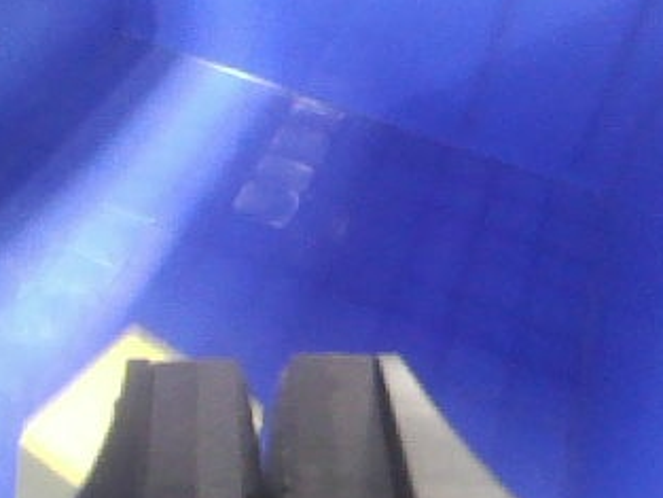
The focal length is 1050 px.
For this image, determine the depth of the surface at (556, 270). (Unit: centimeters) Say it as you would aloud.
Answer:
Fifty-six centimetres.
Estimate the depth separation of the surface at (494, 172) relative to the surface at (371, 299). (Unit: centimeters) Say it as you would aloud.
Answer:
Ten centimetres.
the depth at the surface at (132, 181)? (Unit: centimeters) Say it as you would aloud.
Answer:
Fifty-four centimetres.
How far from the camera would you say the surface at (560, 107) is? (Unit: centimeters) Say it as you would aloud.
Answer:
Fifty-nine centimetres.
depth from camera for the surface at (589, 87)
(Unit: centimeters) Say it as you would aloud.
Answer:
Fifty-eight centimetres.
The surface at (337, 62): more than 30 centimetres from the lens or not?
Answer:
Yep.
